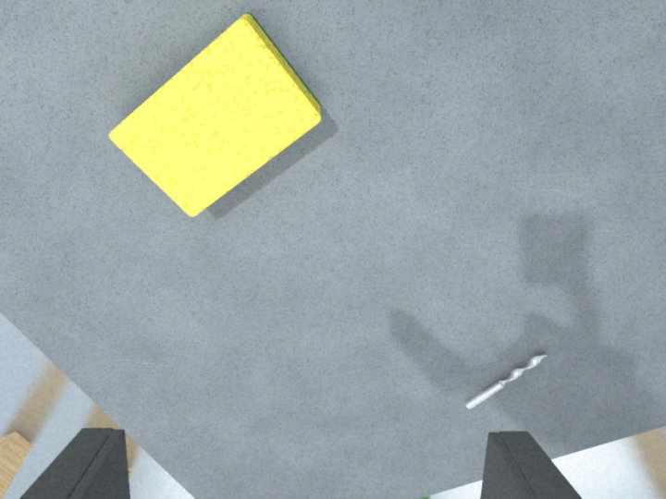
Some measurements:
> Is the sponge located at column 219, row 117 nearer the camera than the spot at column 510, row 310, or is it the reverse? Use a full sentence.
Looking at the sponge located at column 219, row 117 and the spot at column 510, row 310, what sits nearer the lens is the sponge located at column 219, row 117.
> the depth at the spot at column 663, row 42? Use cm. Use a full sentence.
The spot at column 663, row 42 has a depth from the camera of 30.8 centimeters.
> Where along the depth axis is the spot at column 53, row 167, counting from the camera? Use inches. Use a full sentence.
The distance from the camera to the spot at column 53, row 167 is 13.3 inches.
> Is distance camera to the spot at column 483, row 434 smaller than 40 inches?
Yes.
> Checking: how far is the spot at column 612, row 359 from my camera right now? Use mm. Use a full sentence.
Along the camera's viewing axis, the spot at column 612, row 359 is 446 millimeters out.
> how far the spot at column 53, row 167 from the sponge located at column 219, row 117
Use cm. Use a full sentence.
Between the spot at column 53, row 167 and the sponge located at column 219, row 117, the distance is 13.2 centimeters.
